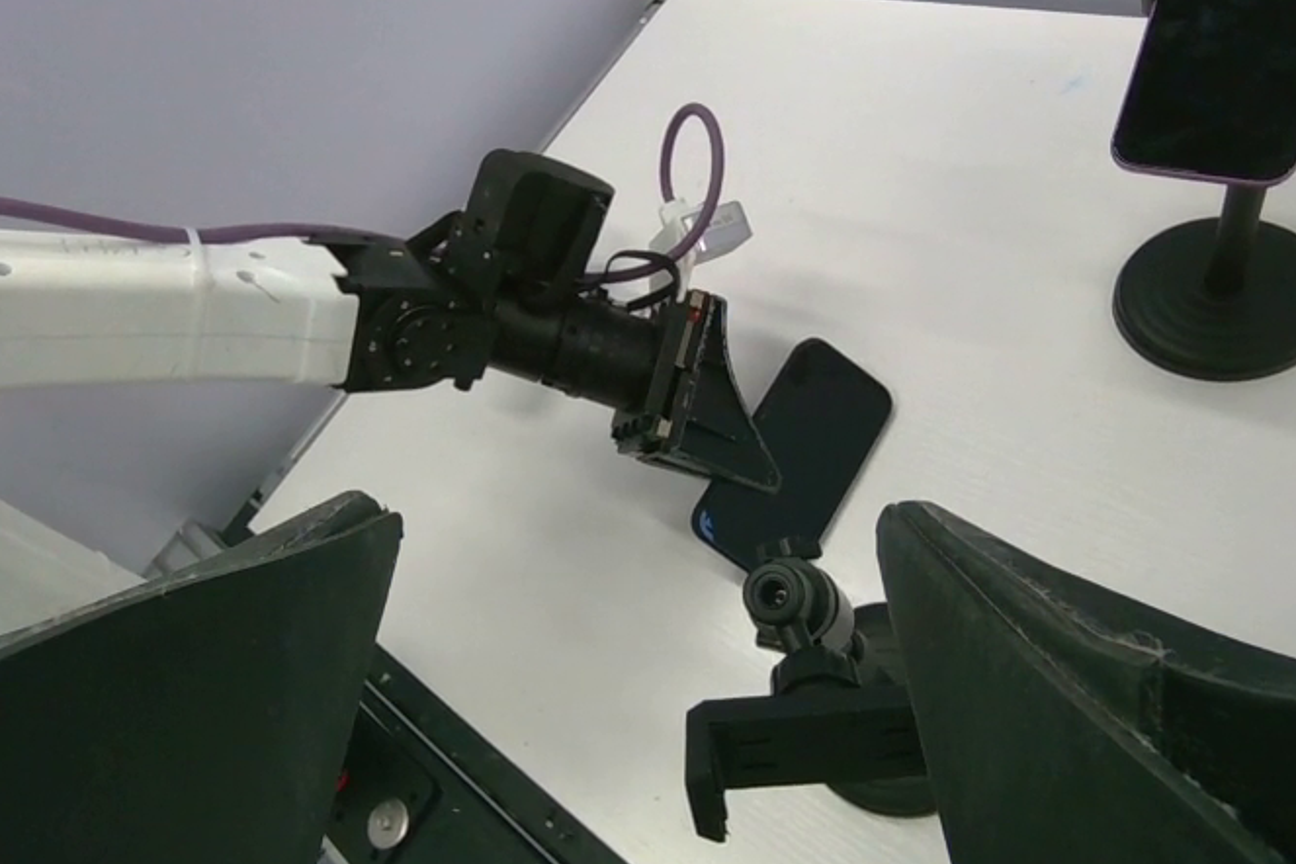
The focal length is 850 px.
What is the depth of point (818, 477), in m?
0.537
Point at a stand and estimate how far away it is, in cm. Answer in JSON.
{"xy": [1226, 288], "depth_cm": 48.2}
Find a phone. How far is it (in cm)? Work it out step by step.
Pixel: (823, 407)
Endpoints: (734, 561), (855, 365)
Size in the image = √((855 - 734)² + (561 - 365)²) = 230 px
Actual size ≈ 15.5 cm
Depth = focal length × actual size / size in the image = 850 × 15.5 / 230 = 57.3 cm
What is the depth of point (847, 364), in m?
0.569
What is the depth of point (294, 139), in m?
0.711
